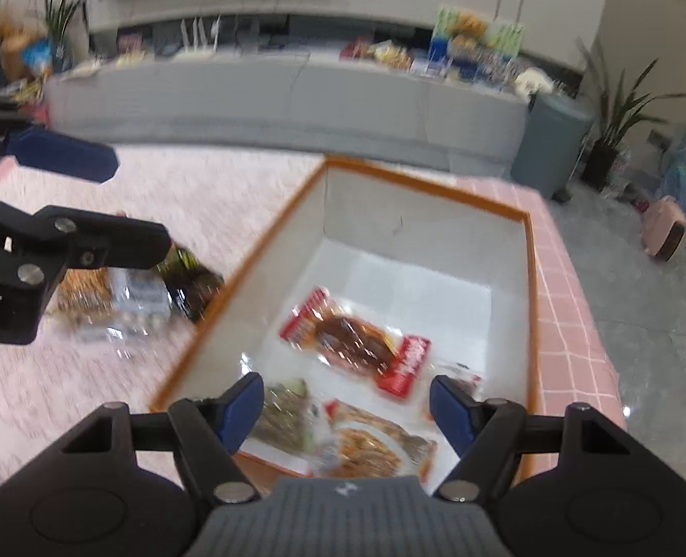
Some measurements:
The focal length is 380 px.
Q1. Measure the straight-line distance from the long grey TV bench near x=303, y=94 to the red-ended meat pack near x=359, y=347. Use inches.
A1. 54.4 in

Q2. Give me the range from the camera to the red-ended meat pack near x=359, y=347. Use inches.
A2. 13.4 in

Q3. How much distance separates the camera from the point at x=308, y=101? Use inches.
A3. 57.4 in

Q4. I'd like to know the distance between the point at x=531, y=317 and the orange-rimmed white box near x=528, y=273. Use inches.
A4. 1.8 in

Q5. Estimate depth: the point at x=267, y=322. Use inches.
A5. 13.7 in

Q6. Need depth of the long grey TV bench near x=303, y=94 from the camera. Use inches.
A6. 56.7 in

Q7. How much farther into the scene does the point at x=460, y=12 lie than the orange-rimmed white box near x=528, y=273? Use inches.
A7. 38.7 in

